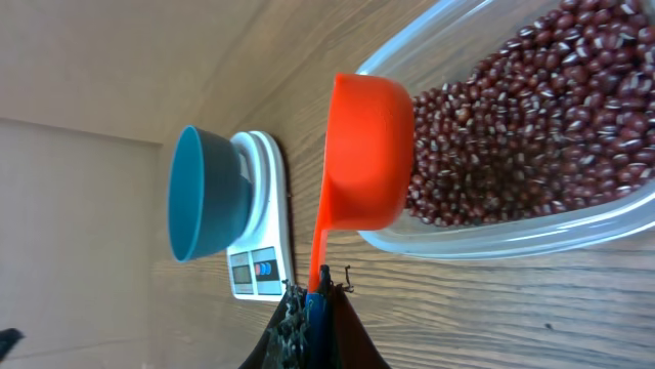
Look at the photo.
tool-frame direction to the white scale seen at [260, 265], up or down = down
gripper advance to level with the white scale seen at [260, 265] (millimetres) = 256
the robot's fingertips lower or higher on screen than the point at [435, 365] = higher
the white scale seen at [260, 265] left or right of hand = left
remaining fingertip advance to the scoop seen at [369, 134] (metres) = 0.035
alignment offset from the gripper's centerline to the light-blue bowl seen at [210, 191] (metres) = left: 0.121, then down: 0.080
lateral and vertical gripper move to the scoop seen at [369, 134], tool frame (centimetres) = right: 1.5, then up: 4.0
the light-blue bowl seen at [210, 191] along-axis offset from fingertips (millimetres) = 238
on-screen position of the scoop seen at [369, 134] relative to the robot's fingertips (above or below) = above
